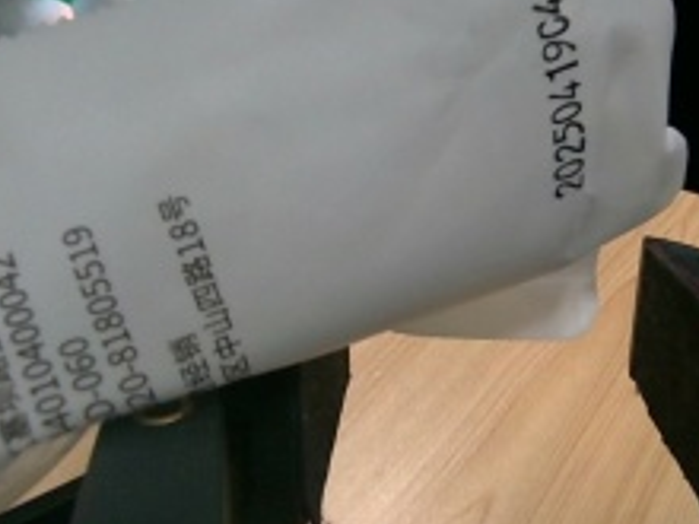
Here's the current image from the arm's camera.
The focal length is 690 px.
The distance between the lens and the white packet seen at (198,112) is 5.0 centimeters.
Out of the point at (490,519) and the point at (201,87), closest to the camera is the point at (201,87).
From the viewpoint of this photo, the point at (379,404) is 23.4 centimeters away.
